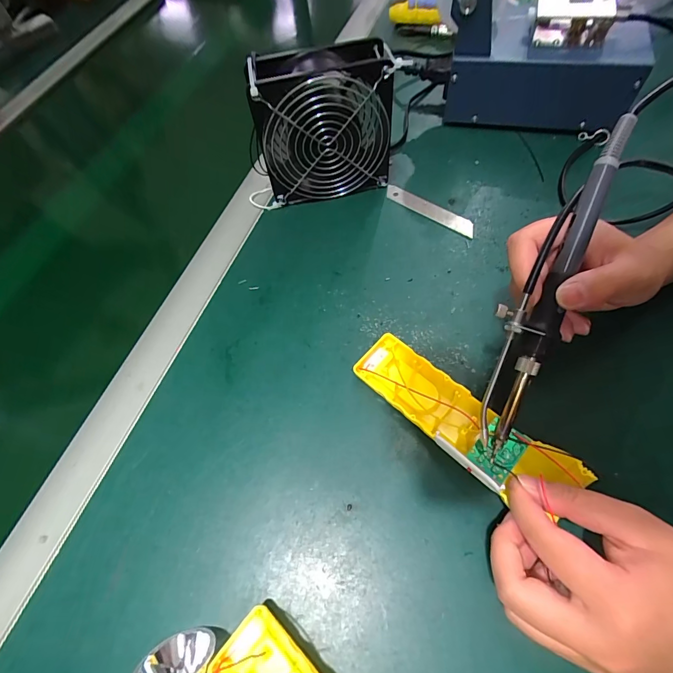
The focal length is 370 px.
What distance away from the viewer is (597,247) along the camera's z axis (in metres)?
0.231

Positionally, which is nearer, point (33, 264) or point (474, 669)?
point (474, 669)

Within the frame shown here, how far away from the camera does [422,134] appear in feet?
1.395

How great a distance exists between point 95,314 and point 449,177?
107.2 centimetres

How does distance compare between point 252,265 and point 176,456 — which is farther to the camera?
point 252,265

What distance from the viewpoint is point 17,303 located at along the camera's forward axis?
38.09 inches

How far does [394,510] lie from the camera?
0.832ft

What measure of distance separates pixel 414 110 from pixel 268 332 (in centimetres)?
32.4

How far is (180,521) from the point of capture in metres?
0.260

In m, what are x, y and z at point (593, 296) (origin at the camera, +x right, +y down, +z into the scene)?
(0.146, -0.023, 0.210)

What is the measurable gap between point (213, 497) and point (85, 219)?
978 mm

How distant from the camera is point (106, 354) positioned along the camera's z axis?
111.4 centimetres

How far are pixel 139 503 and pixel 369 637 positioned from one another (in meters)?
0.178

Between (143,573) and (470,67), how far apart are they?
51.1cm

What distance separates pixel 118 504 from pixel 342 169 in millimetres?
342

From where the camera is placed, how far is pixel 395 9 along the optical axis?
0.488 meters

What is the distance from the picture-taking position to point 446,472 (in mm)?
259

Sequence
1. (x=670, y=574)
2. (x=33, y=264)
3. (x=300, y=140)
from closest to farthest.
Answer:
(x=670, y=574), (x=300, y=140), (x=33, y=264)

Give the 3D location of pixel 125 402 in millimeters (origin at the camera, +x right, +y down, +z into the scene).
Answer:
(-174, 54, 306)

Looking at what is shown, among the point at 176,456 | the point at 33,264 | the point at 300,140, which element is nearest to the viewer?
the point at 176,456

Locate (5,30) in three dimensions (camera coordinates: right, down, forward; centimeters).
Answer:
(-52.5, -48.5, 58.9)

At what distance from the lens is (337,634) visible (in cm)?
22.4

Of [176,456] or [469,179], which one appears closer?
[176,456]
